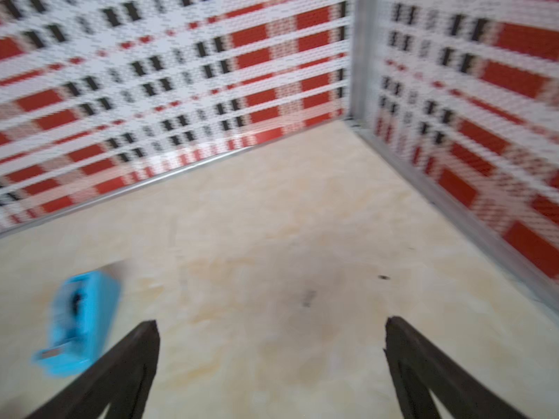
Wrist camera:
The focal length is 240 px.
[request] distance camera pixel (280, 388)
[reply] 22.8 centimeters
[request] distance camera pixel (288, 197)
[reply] 39.5 centimeters
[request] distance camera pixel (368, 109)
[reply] 53.4 centimeters
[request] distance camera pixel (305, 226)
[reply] 35.1 centimeters
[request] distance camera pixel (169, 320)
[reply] 28.4 centimeters
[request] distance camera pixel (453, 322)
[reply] 24.8 centimeters
